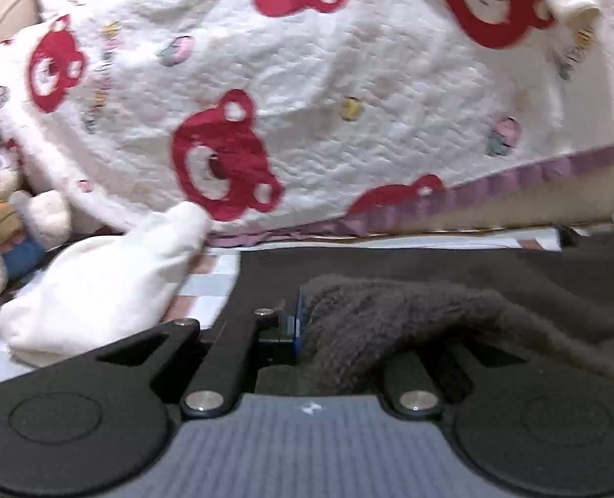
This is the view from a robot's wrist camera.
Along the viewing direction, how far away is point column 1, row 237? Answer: 587 mm
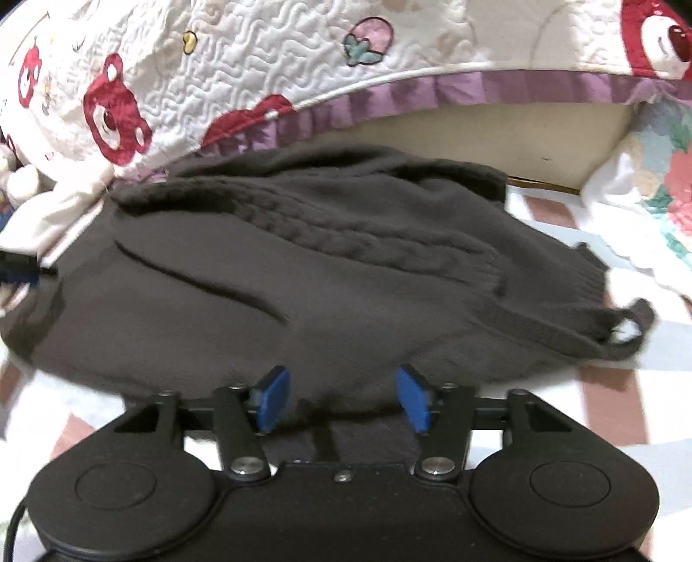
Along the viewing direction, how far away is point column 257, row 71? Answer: 365 mm
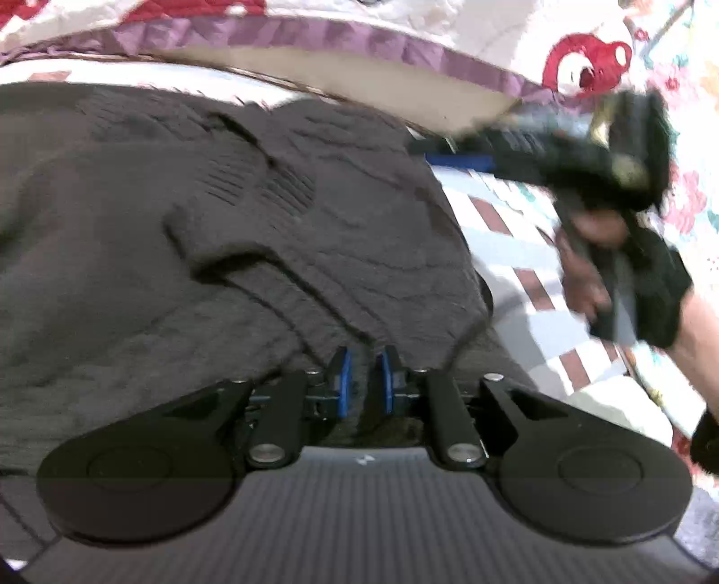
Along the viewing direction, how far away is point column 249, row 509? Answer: 46 mm
